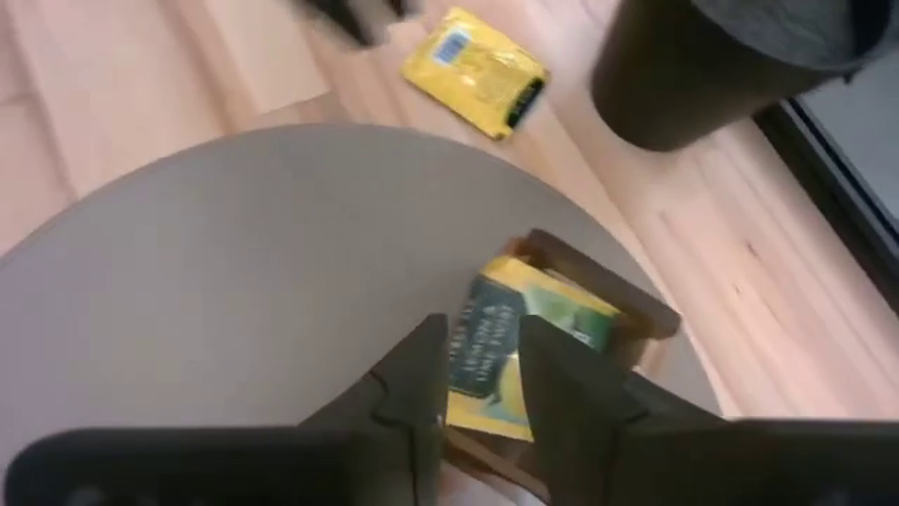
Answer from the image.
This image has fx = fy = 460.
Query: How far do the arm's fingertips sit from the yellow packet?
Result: 0.209 m.
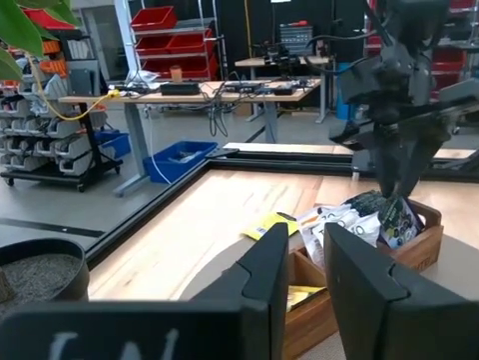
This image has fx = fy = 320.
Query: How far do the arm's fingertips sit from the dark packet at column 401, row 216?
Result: 0.261 m.
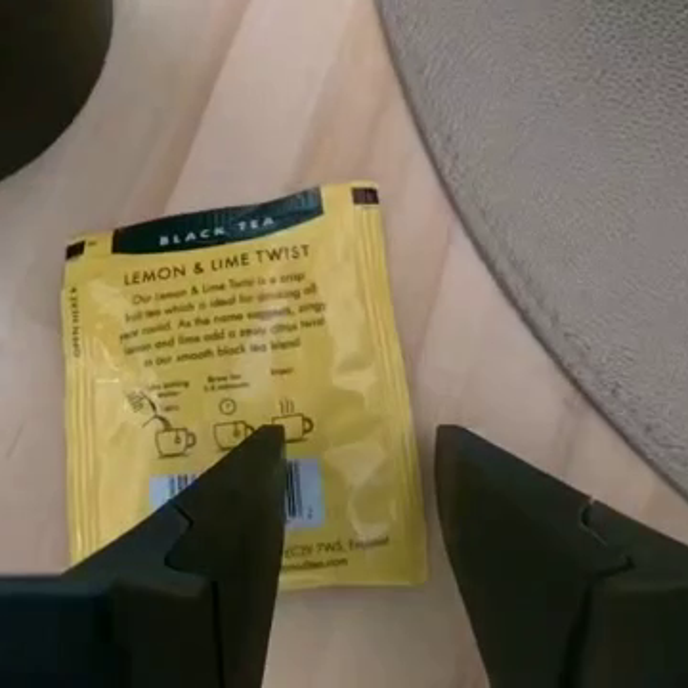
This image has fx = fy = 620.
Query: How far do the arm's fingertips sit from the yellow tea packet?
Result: 0.025 m.
